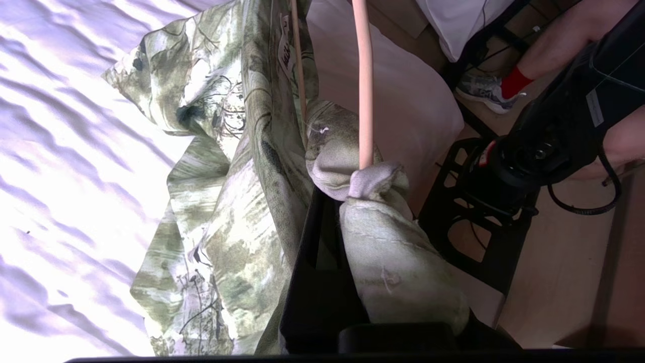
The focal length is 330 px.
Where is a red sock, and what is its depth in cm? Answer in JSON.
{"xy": [516, 81], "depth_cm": 130.4}
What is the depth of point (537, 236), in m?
1.398
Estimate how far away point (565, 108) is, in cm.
30.9
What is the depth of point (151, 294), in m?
0.355
